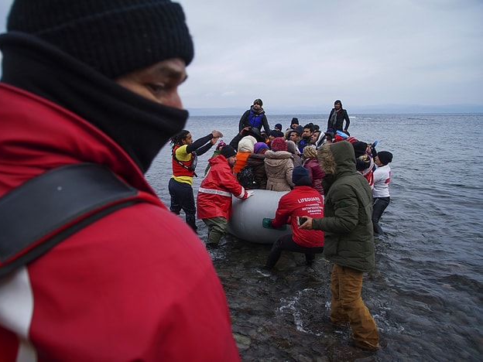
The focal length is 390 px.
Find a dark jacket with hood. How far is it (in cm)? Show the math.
Pixel: (346, 209)
Opposite edges: (337, 142), (355, 269)
Apparent size = √((355 - 337)² + (269 - 142)²) = 128 px
Real size ≈ 93.5 cm
Depth = focal length · real size / apparent size = 390 · 93.5 / 128 = 284.9 cm
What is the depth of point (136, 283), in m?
0.92
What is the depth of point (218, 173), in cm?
451.7
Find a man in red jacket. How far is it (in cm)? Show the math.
Pixel: (296, 218)
Opposite edges: (269, 274), (307, 170)
Apparent size = √((307 - 269)² + (274 - 170)²) = 111 px
Real size ≈ 106.7 cm
Depth = focal length · real size / apparent size = 390 · 106.7 / 111 = 374.9 cm
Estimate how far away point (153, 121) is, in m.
1.10
